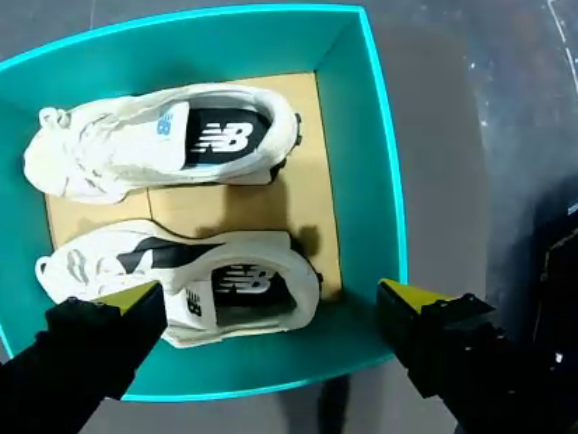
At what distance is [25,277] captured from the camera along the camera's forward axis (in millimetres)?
217

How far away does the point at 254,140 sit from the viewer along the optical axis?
27.4cm

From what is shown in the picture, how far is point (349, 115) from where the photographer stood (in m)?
0.261

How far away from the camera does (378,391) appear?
410 mm

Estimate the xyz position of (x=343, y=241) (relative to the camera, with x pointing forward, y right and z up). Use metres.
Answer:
(0.336, 0.062, -0.029)

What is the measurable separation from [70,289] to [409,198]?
42.0 centimetres

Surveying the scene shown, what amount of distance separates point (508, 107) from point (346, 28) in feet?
5.615

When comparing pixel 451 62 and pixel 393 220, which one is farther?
pixel 451 62

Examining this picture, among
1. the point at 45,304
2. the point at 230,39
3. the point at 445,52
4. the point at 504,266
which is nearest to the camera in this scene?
the point at 230,39

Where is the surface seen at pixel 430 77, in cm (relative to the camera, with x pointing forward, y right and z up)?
(37.1, 21.6, 19.9)

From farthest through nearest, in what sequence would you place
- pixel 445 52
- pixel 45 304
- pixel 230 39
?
1. pixel 445 52
2. pixel 45 304
3. pixel 230 39

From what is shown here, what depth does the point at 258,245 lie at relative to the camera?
24.1 cm

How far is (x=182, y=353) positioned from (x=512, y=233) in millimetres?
1795

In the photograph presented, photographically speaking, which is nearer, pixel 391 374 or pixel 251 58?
pixel 251 58

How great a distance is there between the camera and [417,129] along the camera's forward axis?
1.224 ft

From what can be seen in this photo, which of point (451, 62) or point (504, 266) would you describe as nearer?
point (451, 62)

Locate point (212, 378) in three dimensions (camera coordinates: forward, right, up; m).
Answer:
(0.226, -0.063, -0.143)

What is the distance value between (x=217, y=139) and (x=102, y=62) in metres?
0.132

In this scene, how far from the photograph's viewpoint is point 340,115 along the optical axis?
28.1cm

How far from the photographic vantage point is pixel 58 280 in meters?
0.235

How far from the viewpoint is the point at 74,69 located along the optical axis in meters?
0.186

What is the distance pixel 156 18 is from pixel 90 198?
0.661 feet

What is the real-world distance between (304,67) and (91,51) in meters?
0.224
